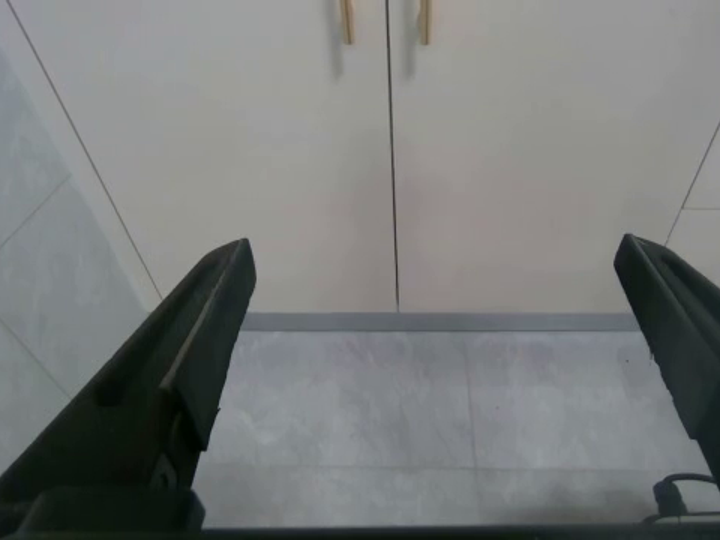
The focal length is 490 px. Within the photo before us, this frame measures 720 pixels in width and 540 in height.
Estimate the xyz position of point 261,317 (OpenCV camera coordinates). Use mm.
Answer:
(-193, 94, 987)

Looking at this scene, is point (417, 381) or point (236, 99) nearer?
point (236, 99)

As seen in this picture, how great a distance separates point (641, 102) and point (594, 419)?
54.8cm

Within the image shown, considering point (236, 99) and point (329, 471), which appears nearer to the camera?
point (236, 99)

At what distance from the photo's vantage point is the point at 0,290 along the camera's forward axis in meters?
0.580

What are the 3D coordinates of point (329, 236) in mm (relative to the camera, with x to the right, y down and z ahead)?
(-45, -53, 761)

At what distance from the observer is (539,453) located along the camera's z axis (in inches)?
31.47

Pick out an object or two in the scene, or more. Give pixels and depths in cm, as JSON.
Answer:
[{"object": "grey tiled floor", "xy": [404, 458], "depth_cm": 81.7}, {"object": "cabinet doors", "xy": [524, 150], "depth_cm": 63.2}]

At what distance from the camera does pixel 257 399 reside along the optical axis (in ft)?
3.002

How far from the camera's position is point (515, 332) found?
0.965 metres

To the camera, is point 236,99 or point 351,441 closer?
point 236,99

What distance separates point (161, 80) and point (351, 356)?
0.582 metres

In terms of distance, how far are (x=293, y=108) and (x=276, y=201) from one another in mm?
151

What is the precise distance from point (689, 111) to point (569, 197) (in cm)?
18.2

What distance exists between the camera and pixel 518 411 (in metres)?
0.853

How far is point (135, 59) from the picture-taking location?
58.6 centimetres

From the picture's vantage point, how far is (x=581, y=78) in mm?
559

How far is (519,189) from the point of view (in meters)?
0.677
